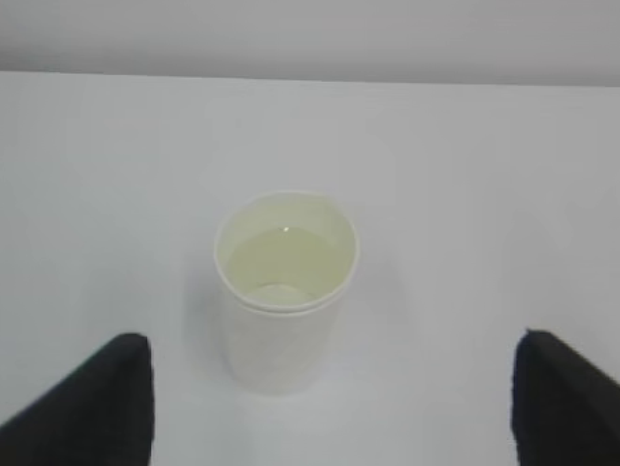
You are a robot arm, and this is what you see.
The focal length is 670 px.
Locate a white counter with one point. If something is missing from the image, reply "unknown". (594,202)
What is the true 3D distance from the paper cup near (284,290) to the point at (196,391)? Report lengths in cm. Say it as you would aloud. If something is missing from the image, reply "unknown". seven centimetres
